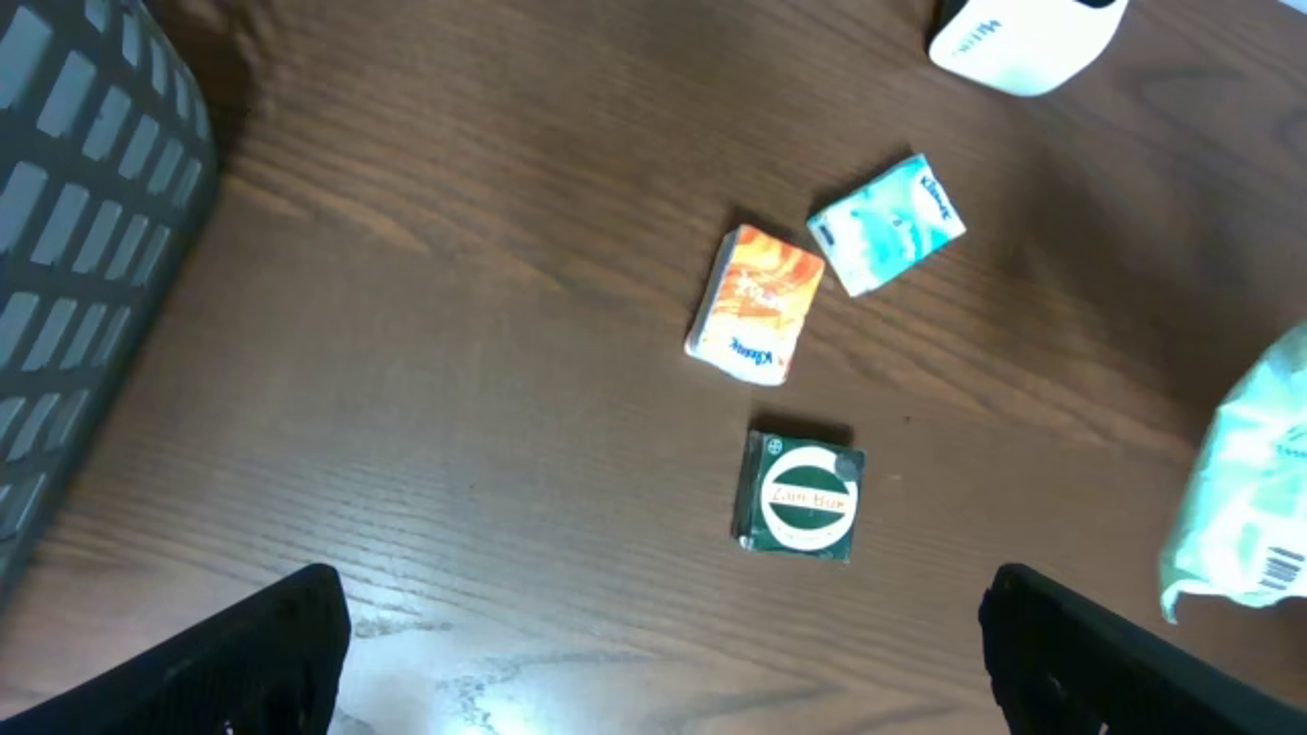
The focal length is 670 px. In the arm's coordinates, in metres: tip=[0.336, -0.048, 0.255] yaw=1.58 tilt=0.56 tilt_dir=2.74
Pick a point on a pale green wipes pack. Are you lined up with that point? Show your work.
Pale green wipes pack: pixel (1236, 548)
Going straight down, the gripper lands at: (535, 458)
Gap right in the picture ~ 0.248 m
Gap up in the picture ~ -0.021 m
Picture right, in the arm's axes = (cos(yaw), sin(yaw)) = (cos(1.58), sin(1.58)) = (-0.009, 1.000)
Picture up, in the arm's axes = (-sin(yaw), cos(yaw)) = (-1.000, -0.009)
Move = gap right * picture right + gap up * picture up = 0.248 * (-0.009, 1.000) + (-0.021) * (-1.000, -0.009) = (0.019, 0.248) m
New position = tip + move = (0.336, -0.048) + (0.019, 0.248) = (0.355, 0.200) m
Distance to move = sqrt(0.019**2 + 0.248**2) = 0.249 m
Lined up (within 0.02 m)? 0.249 >= 0.02, so no
